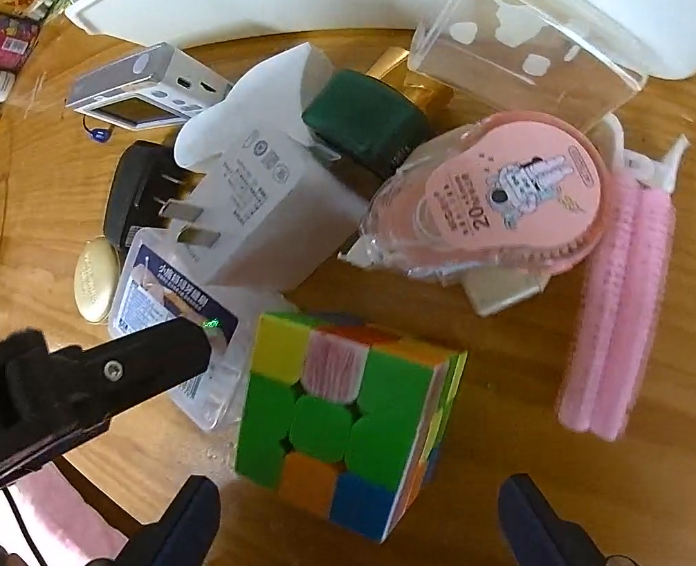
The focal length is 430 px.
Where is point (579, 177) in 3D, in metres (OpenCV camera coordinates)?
(0.062, -0.032, 0.104)

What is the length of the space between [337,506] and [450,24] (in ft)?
0.495

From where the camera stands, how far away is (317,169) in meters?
0.130

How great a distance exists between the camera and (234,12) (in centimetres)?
17.1

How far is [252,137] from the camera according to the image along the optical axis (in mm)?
131

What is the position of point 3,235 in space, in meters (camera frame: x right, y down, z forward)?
(-0.361, -0.072, 0.344)

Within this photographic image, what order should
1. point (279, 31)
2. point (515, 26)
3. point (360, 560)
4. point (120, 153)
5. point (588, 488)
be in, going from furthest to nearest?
point (120, 153) → point (279, 31) → point (360, 560) → point (588, 488) → point (515, 26)

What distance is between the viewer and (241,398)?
161 mm

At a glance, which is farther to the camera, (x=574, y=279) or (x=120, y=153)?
(x=120, y=153)

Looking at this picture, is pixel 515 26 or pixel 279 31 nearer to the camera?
pixel 515 26

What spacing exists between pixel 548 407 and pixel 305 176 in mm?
114

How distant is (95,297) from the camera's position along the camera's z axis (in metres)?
0.219

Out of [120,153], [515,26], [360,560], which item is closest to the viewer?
[515,26]

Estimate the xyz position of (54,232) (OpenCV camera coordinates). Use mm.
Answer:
(-233, -53, 284)

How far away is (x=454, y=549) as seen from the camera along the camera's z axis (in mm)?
147

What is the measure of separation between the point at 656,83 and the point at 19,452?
0.230 m

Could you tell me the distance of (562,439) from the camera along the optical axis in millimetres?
135

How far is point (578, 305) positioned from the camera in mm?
136

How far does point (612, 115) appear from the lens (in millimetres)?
109

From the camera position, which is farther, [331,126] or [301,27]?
[301,27]

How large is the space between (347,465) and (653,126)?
0.539 ft

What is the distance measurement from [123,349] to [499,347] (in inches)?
4.87

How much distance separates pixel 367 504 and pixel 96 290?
19.8cm
